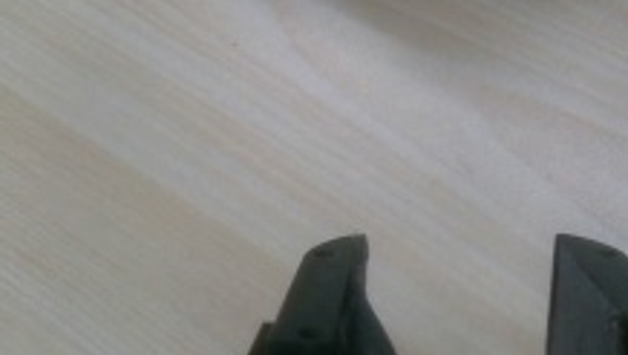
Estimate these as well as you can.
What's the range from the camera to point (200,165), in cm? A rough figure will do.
19 centimeters
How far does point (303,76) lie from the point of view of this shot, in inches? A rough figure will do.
7 inches
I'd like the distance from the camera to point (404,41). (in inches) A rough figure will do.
7 inches
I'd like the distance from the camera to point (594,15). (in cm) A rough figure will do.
16 centimeters
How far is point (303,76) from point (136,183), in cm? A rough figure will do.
6 centimeters
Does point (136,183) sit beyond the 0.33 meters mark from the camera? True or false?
false
